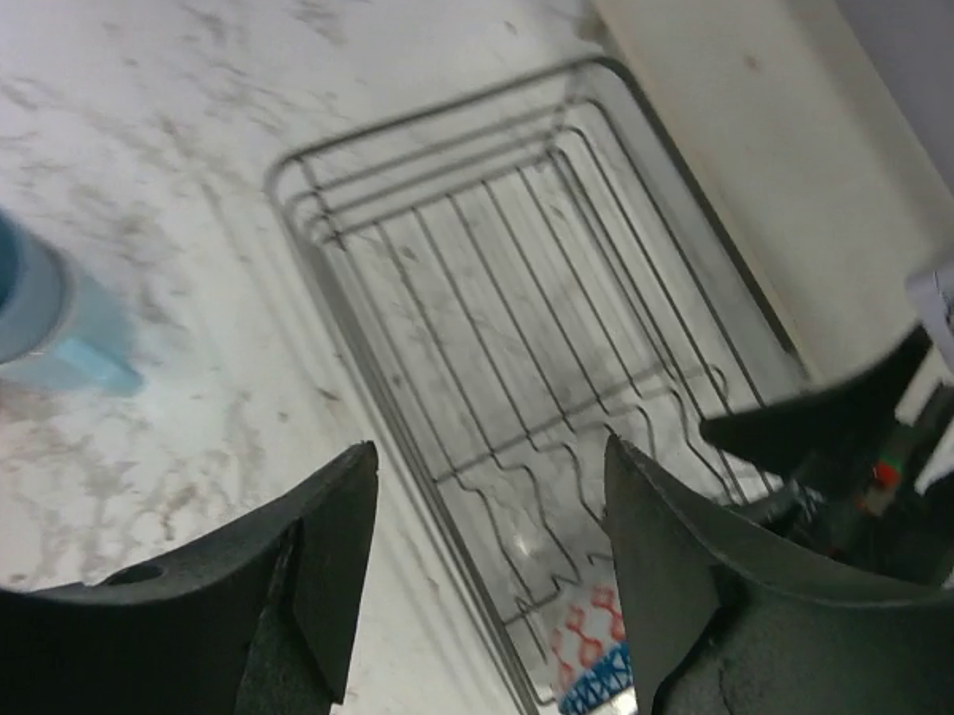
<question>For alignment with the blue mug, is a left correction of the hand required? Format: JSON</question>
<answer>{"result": true}</answer>
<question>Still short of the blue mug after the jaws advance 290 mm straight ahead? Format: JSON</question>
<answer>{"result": false}</answer>
